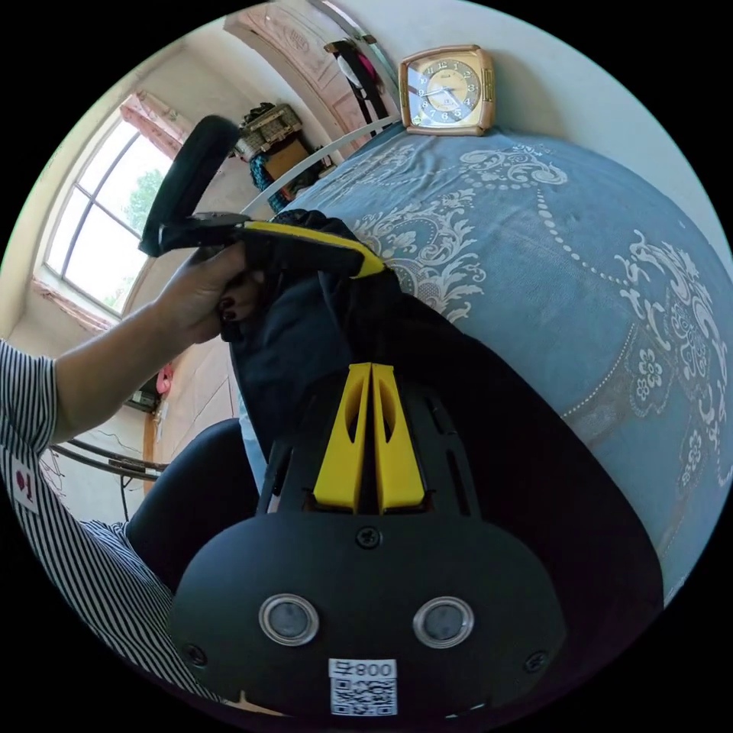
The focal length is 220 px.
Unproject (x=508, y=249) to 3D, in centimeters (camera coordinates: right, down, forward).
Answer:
(19.5, -17.4, 23.6)

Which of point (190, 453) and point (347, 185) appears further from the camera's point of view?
point (347, 185)

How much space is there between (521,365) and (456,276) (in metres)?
0.14

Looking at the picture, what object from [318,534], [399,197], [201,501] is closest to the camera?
[318,534]

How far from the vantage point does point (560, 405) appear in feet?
0.52

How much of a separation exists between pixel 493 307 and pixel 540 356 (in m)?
0.08

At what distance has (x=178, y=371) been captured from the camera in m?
2.66

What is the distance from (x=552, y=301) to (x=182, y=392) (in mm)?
3492

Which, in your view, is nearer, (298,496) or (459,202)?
(298,496)

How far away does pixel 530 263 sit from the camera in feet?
0.71

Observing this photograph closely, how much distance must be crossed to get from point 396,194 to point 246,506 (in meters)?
0.70

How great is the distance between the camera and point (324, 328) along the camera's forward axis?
29.3cm

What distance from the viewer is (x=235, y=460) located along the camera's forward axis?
0.30 meters

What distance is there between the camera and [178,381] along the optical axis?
2.51 meters

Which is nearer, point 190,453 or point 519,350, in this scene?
point 519,350

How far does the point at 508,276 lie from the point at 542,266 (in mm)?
56

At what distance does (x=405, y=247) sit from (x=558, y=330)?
0.26 m

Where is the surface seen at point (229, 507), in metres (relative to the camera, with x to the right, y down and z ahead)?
(-0.233, 0.221, 0.269)

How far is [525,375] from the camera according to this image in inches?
7.22

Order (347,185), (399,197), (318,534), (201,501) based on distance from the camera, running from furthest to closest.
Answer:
(347,185) → (399,197) → (201,501) → (318,534)

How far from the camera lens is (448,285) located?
256 millimetres

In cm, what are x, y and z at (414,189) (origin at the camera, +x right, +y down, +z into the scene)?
(10.2, -41.7, 37.8)

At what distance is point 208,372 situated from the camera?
195.7cm
